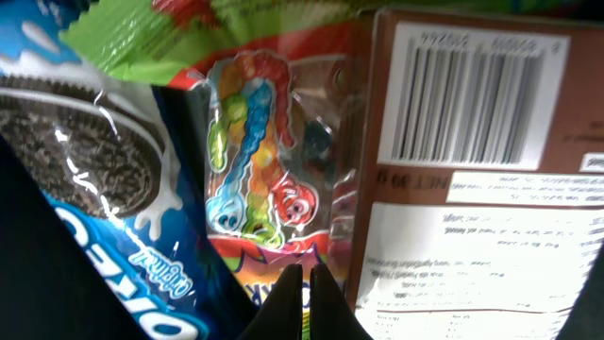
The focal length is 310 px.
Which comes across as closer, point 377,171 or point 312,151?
point 377,171

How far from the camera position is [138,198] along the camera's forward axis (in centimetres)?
9.7

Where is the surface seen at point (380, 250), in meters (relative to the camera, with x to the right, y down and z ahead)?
(0.020, 0.021, 0.079)

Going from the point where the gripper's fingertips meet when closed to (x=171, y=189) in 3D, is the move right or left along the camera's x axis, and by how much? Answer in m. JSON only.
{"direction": "left", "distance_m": 0.044}

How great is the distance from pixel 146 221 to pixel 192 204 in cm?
1.6

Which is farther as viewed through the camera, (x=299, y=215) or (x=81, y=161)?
(x=299, y=215)

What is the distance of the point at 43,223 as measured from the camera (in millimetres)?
100

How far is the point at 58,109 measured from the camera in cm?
7.7

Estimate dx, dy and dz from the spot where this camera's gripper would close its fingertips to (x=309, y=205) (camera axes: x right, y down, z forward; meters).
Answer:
(0.003, -0.021, 0.016)

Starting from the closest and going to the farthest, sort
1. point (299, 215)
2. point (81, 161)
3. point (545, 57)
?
1. point (545, 57)
2. point (81, 161)
3. point (299, 215)

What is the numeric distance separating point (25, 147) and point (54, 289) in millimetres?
53

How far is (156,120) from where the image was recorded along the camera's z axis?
0.093 meters

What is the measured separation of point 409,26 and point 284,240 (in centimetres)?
8.4

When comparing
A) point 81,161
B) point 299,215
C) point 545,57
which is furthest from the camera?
point 299,215

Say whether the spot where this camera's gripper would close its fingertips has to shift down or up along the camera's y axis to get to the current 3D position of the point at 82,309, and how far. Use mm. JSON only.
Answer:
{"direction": "down", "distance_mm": 19}

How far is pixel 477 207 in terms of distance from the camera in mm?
75

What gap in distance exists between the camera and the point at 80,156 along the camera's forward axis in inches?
3.32

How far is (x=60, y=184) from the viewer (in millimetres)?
88

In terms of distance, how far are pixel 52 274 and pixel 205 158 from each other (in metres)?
0.066

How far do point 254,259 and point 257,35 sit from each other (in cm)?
8.3

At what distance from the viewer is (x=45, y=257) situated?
0.333ft

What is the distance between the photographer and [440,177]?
7.2 cm

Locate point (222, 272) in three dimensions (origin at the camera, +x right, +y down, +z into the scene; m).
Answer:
(-0.036, 0.045, 0.134)

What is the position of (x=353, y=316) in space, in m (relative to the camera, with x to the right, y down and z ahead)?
(0.010, 0.030, 0.062)

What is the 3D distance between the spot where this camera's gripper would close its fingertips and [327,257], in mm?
28

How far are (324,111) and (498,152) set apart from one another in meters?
0.047

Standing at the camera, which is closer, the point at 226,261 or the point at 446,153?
the point at 446,153
